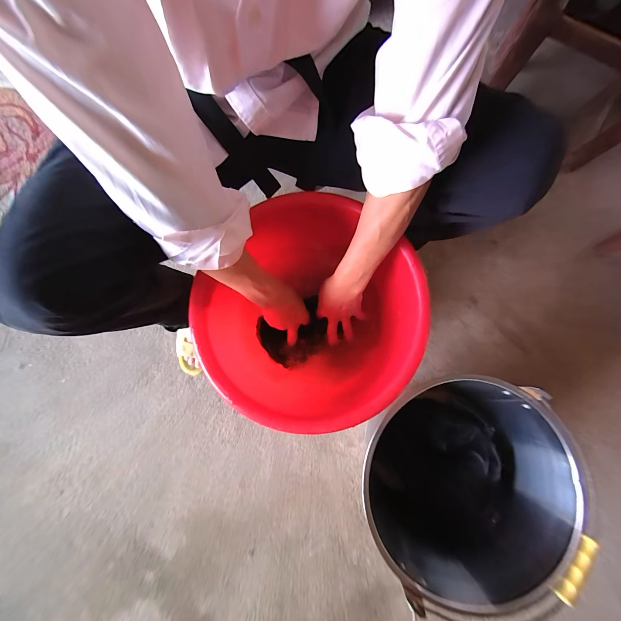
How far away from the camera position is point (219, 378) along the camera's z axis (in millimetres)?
385

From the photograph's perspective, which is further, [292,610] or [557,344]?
[557,344]

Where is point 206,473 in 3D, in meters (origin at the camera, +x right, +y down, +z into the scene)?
(-0.264, 0.413, 0.679)

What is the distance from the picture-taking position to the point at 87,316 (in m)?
0.30

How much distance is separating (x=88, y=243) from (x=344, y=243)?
1.228ft

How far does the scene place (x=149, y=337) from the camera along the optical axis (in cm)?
74.1

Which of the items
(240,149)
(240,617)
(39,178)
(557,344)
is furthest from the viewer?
(557,344)

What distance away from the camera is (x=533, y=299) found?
728mm

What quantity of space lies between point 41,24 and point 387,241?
1.139ft

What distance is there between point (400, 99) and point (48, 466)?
1.06 meters

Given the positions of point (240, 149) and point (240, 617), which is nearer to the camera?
point (240, 149)

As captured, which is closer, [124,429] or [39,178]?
[39,178]

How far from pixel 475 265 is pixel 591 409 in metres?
0.47

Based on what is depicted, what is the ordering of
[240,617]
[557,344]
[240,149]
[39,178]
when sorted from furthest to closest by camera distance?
[557,344], [240,617], [240,149], [39,178]

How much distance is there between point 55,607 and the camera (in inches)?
24.16

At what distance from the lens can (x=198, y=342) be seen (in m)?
0.39

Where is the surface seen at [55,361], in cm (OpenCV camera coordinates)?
(-70.4, 14.0, 73.9)

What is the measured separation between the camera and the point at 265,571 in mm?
639

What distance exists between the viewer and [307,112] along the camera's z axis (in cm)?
39.3

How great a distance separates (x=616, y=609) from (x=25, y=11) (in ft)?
4.26

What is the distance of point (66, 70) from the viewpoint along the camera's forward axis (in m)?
0.17

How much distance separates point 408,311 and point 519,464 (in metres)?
0.38

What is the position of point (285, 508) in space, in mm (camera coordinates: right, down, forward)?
(-62, 490, 664)
